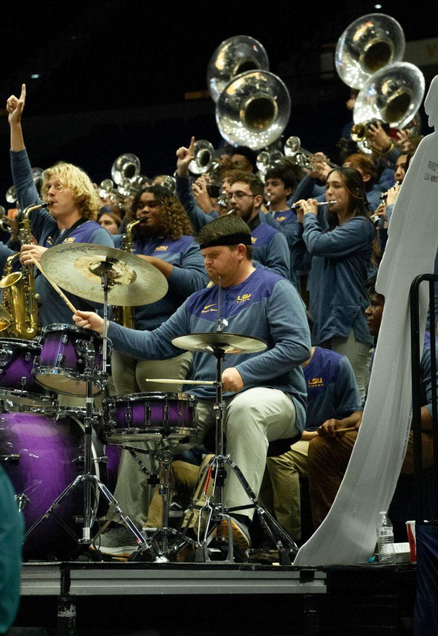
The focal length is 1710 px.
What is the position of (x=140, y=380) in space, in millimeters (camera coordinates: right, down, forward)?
(-420, 331, 9102)

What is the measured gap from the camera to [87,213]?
9.48m

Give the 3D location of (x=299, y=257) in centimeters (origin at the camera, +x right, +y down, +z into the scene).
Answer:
(60, -45, 1269)

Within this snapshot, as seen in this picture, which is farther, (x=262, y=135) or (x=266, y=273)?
(x=262, y=135)

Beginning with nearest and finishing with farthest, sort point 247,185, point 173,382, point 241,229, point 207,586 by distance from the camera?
1. point 207,586
2. point 173,382
3. point 241,229
4. point 247,185

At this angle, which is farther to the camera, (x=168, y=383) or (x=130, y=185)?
(x=130, y=185)

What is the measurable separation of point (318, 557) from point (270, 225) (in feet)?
21.6

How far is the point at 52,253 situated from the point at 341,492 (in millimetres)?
2238

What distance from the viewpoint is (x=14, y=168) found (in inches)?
389

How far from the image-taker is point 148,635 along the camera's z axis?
581 centimetres

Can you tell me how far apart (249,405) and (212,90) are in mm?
10847

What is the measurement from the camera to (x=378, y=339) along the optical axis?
18.8 ft

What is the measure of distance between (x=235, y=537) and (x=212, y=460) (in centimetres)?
33

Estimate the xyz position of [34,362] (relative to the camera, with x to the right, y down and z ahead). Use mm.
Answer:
(-778, 189, 7219)

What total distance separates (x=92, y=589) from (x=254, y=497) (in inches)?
61.5

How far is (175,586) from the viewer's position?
17.8ft

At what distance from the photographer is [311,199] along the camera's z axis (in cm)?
1177

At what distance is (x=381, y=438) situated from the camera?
5766mm

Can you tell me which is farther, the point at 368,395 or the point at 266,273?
the point at 266,273

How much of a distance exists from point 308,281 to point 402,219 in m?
5.93

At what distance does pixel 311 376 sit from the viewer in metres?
9.30

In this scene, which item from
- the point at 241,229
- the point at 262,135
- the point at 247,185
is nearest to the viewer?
the point at 241,229

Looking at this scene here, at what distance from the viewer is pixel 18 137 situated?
964 centimetres
